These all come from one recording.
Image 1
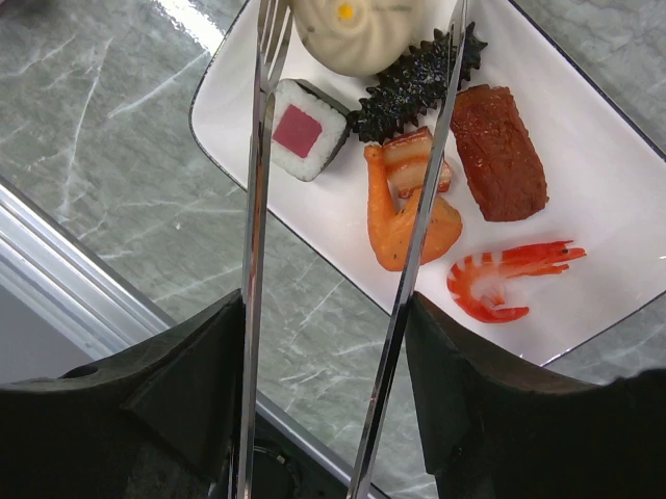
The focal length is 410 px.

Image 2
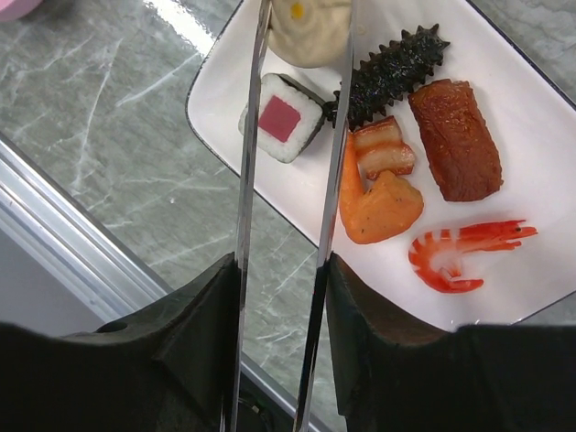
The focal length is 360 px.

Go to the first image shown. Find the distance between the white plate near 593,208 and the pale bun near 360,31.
14.7cm
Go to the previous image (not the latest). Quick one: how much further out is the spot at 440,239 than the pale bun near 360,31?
4.5cm
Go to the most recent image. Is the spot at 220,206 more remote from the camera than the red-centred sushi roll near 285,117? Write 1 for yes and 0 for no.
1
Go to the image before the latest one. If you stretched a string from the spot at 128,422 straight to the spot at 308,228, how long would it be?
17.9cm
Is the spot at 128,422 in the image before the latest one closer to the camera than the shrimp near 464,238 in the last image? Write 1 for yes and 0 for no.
1
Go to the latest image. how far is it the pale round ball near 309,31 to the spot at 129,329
15.8cm
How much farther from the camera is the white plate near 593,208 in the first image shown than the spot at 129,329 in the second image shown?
13.8cm
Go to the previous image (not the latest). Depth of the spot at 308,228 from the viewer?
23.9cm
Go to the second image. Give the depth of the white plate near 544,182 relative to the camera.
20.1cm
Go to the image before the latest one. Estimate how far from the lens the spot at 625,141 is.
19.0cm
